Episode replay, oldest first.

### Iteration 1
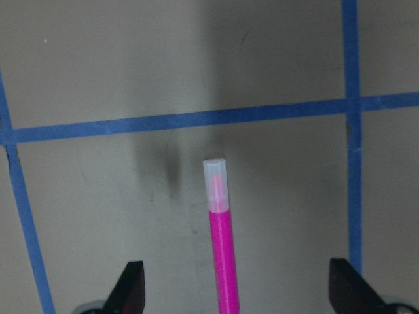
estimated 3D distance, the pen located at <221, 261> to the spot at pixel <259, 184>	6 centimeters.
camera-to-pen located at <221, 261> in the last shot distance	22 centimeters.
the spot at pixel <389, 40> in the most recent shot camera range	20 centimeters.

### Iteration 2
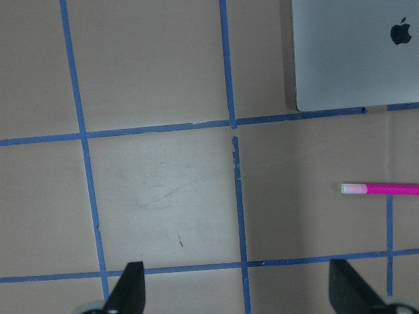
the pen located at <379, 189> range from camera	48 centimeters.
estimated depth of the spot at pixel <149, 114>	48 centimeters.
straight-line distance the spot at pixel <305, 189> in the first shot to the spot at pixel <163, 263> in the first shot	12 centimeters.
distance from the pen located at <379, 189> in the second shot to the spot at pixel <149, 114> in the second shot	39 centimeters.
